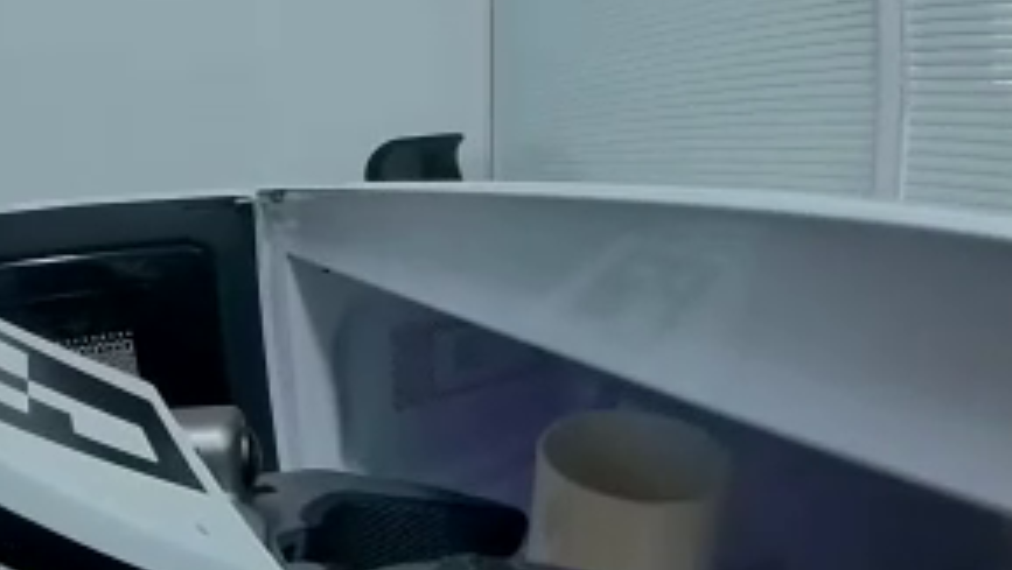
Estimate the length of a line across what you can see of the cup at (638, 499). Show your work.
Actual size: about 7.3 cm
Opposite edges: (534, 482), (718, 512)
Size in the image = sqrt((718 - 534)^2 + (512 - 482)^2) = 186 px
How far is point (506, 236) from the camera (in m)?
0.109
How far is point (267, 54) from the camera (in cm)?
141.8
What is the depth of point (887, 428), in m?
0.056
